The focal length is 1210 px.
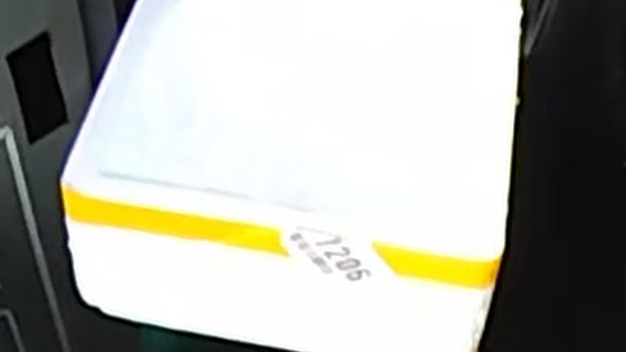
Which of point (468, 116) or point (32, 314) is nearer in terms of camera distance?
point (468, 116)

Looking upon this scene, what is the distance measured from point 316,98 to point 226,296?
0.426 feet

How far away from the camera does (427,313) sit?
62.1cm

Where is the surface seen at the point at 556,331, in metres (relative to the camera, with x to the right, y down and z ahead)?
(0.213, 0.136, 1.073)

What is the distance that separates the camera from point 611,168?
0.97 m

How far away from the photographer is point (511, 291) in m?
1.06

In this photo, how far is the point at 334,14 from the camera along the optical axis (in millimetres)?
724

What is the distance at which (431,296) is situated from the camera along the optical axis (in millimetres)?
609

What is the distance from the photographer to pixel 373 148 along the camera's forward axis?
0.67 metres

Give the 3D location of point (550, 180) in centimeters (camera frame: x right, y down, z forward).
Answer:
(19.3, 0.3, 99.1)

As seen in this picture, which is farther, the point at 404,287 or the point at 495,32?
the point at 495,32

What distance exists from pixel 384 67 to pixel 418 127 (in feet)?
0.16

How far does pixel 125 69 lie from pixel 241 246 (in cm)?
13.0

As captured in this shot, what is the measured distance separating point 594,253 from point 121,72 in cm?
51.2

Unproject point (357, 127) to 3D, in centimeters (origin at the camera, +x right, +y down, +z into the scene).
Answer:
(2.5, -2.8, 68.1)

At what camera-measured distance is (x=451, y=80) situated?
68.3cm

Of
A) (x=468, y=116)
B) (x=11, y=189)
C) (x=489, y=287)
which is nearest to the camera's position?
(x=489, y=287)

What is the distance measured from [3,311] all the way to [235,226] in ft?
1.69

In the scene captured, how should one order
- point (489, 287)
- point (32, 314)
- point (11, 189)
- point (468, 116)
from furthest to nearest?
point (32, 314) → point (11, 189) → point (468, 116) → point (489, 287)

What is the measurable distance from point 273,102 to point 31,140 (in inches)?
12.96

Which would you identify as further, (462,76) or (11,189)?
(11,189)

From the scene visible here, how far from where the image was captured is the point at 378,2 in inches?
28.68

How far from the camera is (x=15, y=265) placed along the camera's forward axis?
1026mm
